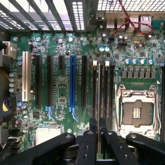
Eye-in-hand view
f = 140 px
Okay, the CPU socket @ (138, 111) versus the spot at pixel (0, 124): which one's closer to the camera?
spot at pixel (0, 124)
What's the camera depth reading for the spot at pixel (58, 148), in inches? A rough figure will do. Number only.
4
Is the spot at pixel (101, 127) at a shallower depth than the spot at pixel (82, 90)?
Yep.
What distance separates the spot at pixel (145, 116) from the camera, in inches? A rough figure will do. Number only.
9
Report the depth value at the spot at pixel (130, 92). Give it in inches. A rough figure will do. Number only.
9
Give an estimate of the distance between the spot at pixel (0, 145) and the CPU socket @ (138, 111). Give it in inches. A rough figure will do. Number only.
10
